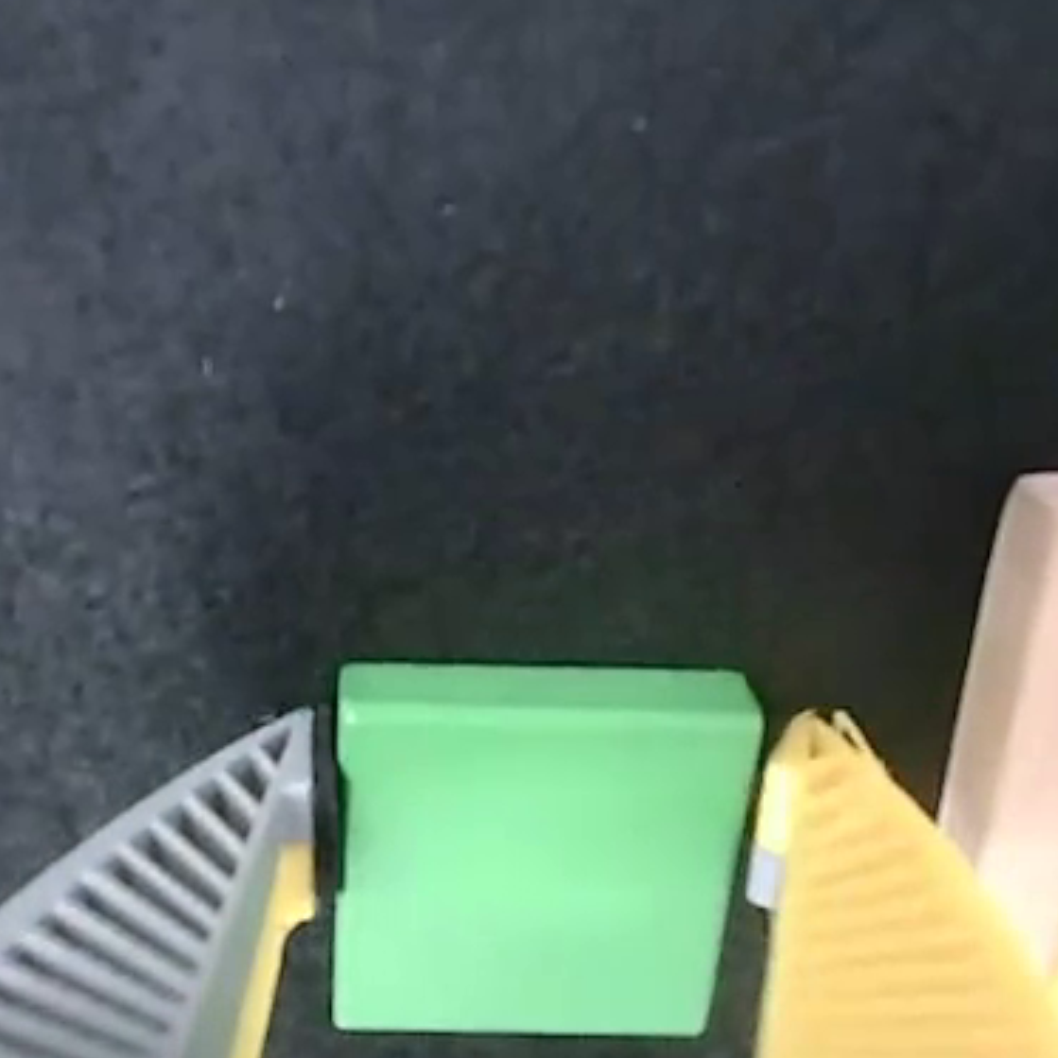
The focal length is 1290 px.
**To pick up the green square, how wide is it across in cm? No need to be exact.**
About 3 cm

